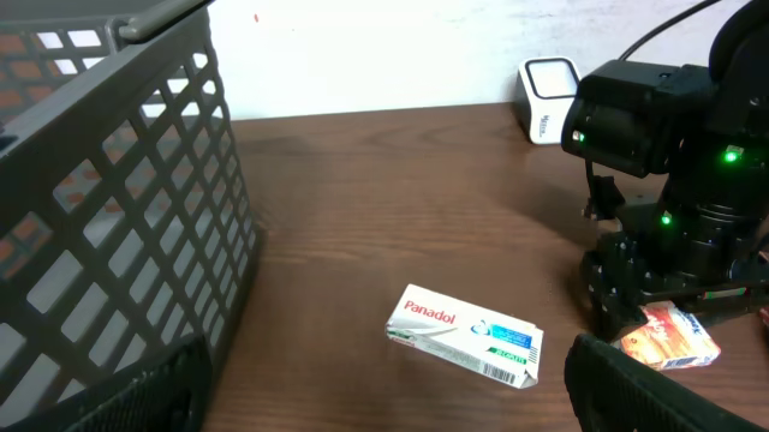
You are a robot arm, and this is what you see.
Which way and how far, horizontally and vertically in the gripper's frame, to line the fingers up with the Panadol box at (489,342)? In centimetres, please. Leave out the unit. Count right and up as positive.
[8.6, -16.7]
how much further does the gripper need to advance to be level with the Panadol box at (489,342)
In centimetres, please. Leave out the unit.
17.7
